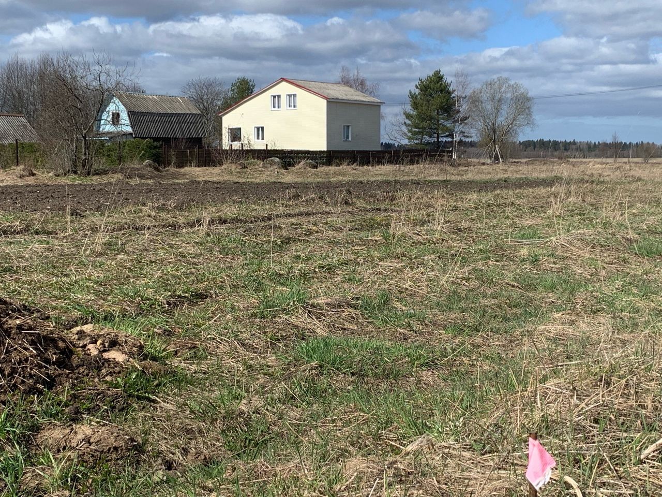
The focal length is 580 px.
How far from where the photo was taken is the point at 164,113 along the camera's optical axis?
50.2m

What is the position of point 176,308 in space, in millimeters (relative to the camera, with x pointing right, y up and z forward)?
(-1583, -610, 5910)

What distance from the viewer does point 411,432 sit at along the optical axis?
333cm

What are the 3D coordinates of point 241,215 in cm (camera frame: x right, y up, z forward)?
(-188, 70, 1211)

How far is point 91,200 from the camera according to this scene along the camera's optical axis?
14070mm

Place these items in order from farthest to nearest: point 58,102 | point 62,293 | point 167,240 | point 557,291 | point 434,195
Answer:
1. point 58,102
2. point 434,195
3. point 167,240
4. point 557,291
5. point 62,293

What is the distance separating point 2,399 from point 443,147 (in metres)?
59.9

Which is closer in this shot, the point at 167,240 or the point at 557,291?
the point at 557,291

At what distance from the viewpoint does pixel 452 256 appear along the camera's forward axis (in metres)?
8.72

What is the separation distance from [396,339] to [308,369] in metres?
1.12

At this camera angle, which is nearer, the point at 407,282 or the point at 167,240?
the point at 407,282

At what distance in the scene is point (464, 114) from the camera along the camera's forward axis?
5872 centimetres

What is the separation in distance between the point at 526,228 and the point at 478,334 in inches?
262

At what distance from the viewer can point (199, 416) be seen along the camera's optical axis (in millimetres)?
3811

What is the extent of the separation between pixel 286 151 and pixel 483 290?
2714 cm

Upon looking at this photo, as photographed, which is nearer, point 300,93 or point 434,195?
point 434,195

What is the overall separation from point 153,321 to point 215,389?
4.75 ft

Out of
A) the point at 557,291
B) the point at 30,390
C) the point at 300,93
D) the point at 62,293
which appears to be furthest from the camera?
the point at 300,93

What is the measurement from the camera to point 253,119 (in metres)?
50.5

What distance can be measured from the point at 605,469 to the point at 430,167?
104ft

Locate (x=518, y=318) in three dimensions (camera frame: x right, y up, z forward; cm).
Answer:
(196, -73, 603)

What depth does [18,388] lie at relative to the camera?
12.4ft

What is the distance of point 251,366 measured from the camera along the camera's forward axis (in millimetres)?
4660
